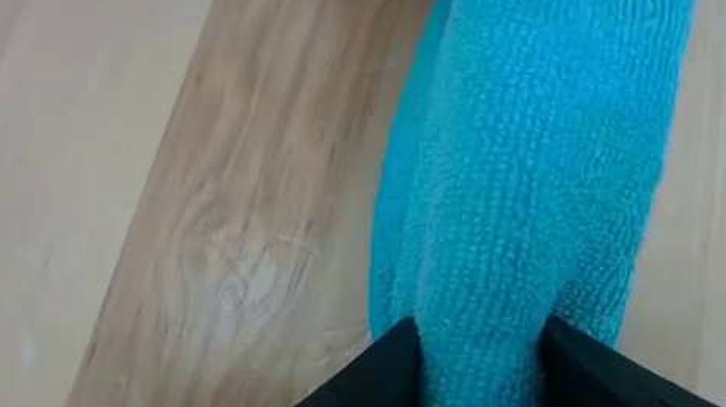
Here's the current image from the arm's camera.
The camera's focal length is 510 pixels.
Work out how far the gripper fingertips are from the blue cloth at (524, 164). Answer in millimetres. roughly 39 mm
